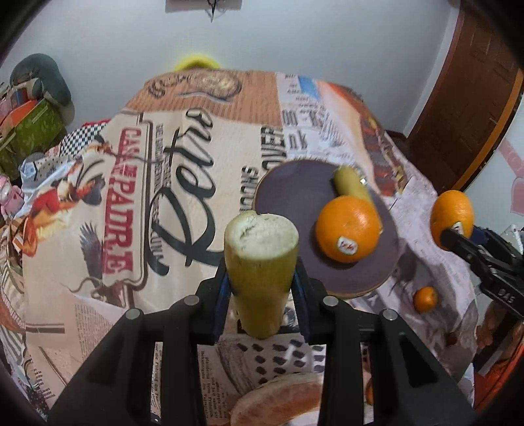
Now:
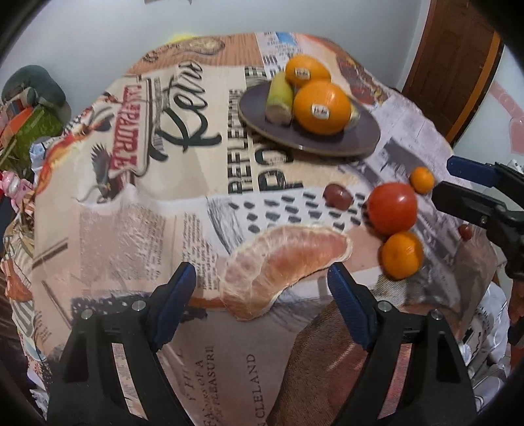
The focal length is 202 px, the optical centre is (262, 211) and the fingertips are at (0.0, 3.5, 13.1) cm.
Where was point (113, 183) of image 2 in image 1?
[108, 290]
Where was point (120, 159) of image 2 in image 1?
[113, 258]
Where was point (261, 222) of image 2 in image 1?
[268, 365]
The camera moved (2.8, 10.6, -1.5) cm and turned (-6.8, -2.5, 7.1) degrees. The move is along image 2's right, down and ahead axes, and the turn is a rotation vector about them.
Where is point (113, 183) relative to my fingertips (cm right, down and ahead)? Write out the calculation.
In image 1: (108, 290)
Lens distortion: too large to triangulate
Estimated depth ~ 17.2 cm
Right of the camera ~ -15.9 cm
Down from the camera ~ -3.0 cm
From the fingertips = (right, down, depth) - fingertips = (-15.9, -3.0, 17.2) - (0.0, 3.5, 13.1) = (-15.9, -6.5, 4.1) cm
Would the fingertips close on that exact spot? no
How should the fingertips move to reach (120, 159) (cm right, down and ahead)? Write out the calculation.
In image 1: (113, 258)
Lens distortion: too large to triangulate
Estimated depth ~ 18.8 cm
Right of the camera ~ -16.7 cm
Down from the camera ~ -6.1 cm
From the fingertips = (right, down, depth) - fingertips = (-16.7, -6.1, 18.8) - (0.0, 3.5, 13.1) = (-16.7, -9.6, 5.7) cm
Would the fingertips close on that exact spot? no
